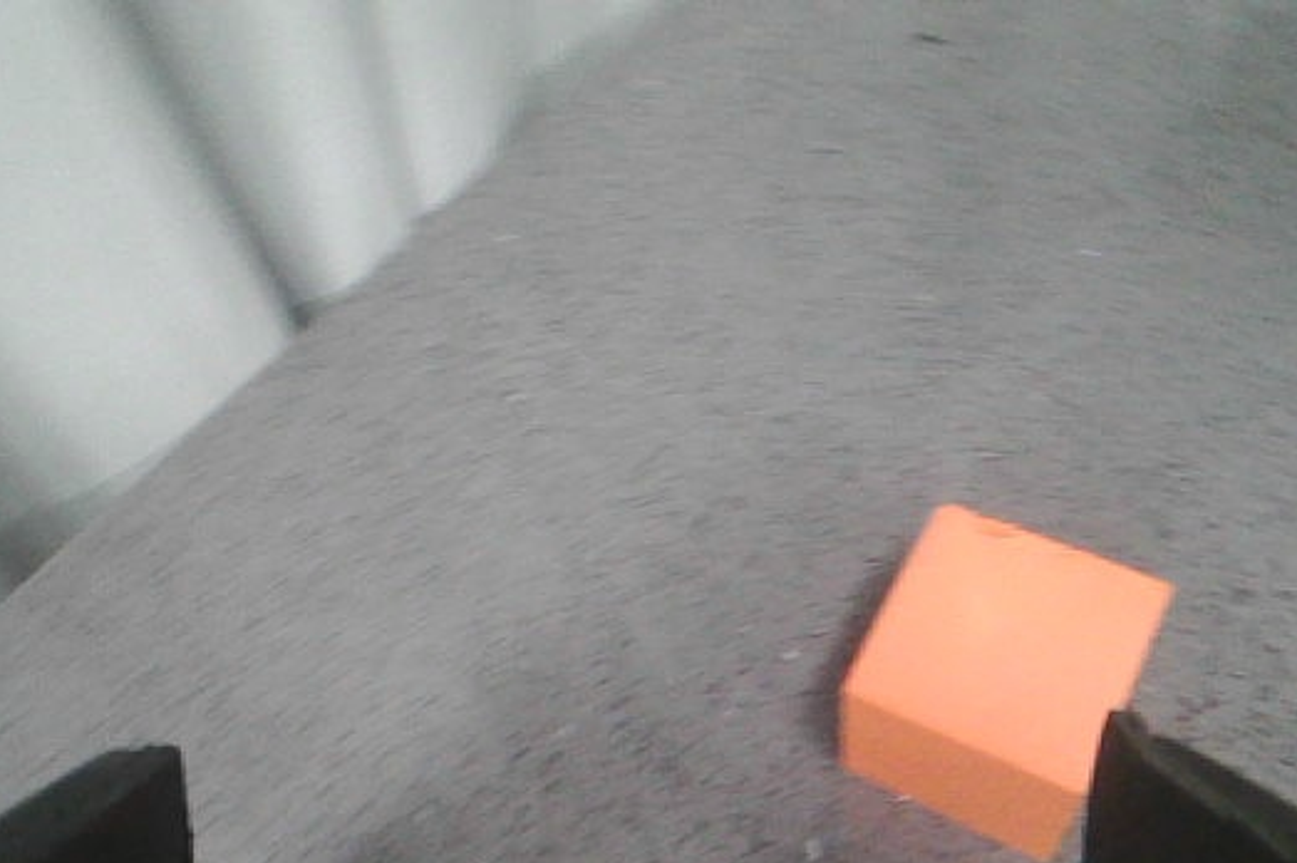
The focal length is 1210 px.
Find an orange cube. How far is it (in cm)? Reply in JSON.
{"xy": [1008, 638], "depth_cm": 29.9}
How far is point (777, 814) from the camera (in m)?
0.35
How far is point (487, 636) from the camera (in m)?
0.39
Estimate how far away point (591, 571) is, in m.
0.40
